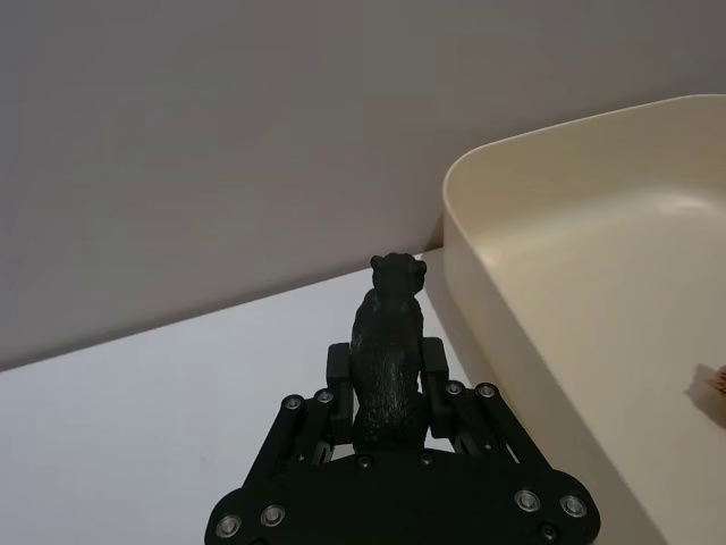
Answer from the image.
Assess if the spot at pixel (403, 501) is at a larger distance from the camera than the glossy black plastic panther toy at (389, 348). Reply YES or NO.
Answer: NO
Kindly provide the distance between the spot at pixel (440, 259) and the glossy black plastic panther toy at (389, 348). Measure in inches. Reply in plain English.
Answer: Roughly 6.9 inches in a straight line.
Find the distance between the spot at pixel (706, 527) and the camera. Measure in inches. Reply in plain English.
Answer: Close to 7.9 inches.
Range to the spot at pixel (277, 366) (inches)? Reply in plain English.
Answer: Maybe 10.7 inches.
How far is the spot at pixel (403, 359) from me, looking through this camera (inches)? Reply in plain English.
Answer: Looks like 6.0 inches.
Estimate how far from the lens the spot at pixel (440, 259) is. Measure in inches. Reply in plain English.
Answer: Its depth is about 12.6 inches.
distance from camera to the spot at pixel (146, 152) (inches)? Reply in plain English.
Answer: The spot at pixel (146, 152) sits about 8.5 inches away.
